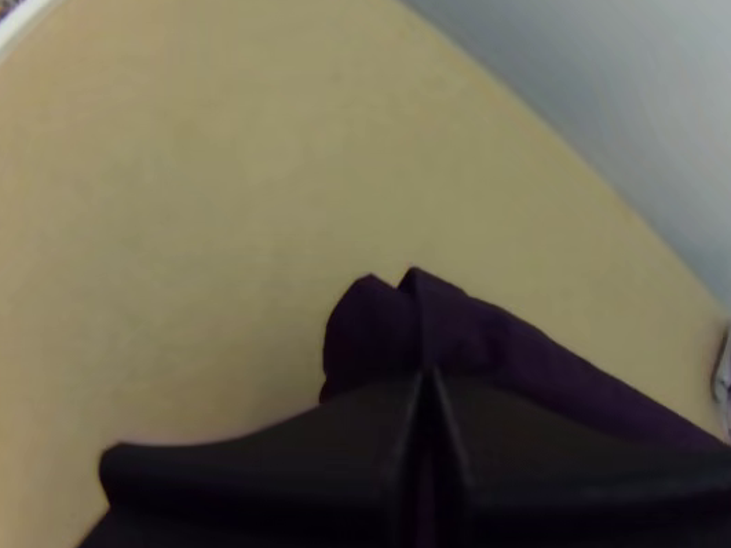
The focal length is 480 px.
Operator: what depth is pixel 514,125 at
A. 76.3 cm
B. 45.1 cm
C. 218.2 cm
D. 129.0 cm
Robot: B
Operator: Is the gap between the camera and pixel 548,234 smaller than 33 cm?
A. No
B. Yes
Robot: A
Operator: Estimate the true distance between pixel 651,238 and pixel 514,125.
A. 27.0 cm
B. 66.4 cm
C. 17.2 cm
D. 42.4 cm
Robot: A
